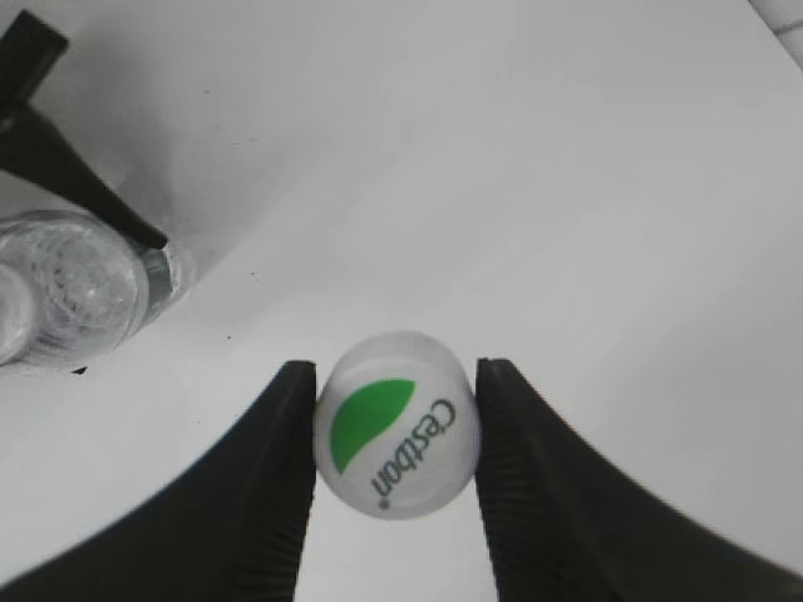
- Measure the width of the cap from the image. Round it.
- roughly 0.03 metres
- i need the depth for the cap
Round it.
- roughly 0.11 metres
